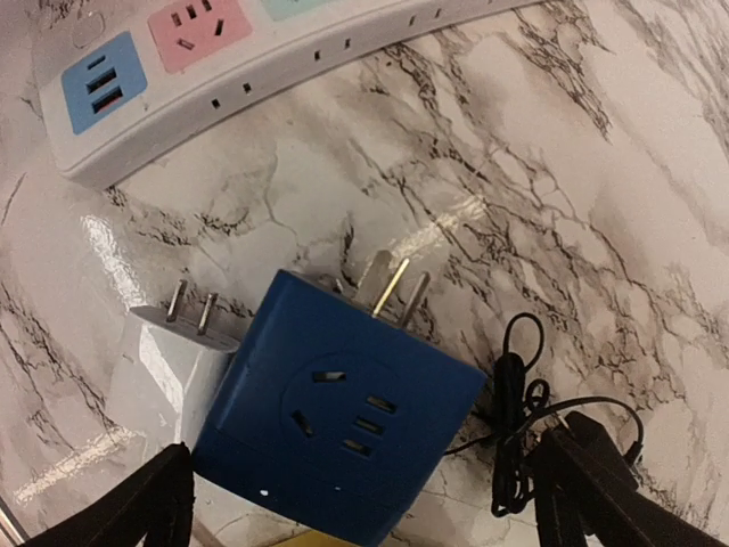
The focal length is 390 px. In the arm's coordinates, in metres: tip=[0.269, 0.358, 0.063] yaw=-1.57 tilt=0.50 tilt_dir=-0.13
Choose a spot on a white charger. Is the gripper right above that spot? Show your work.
White charger: pixel (182, 359)
Going straight down, the gripper lands at: (359, 470)
Offset right in the image ≈ -0.056 m
Offset up in the image ≈ 0.025 m
Image right, in the arm's axes = (cos(yaw), sin(yaw)) = (cos(-1.57), sin(-1.57)) = (0.001, -1.000)
Image up, in the arm's axes = (-sin(yaw), cos(yaw)) = (1.000, 0.001)
Move = offset right × image right + offset up × image up = -0.056 × (0.001, -1.000) + 0.025 × (1.000, 0.001) = (0.025, 0.056) m
Target = tip + move = (0.269, 0.358) + (0.025, 0.056) = (0.294, 0.414) m
Length of the move = √(0.025² + 0.056²) = 0.061 m
Lined up (within 0.02 m)? 0.061 ≥ 0.02, so no
